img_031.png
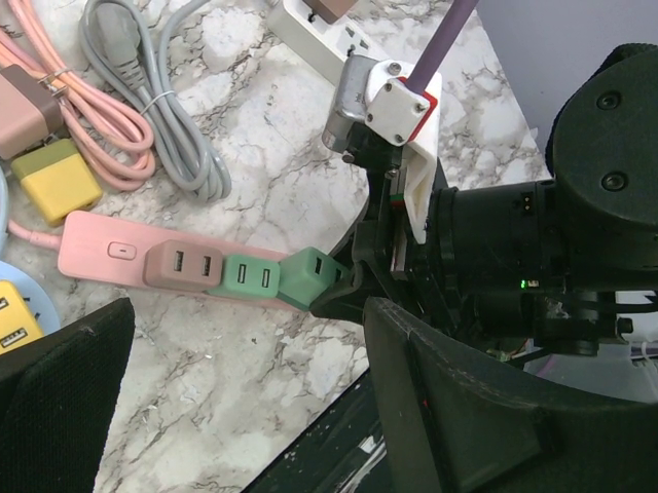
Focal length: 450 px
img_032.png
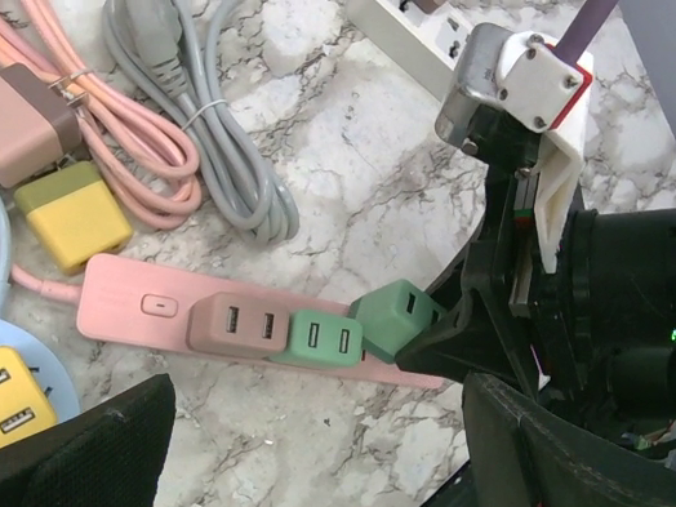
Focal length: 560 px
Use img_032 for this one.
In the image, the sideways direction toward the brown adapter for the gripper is left.
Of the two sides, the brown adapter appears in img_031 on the left.
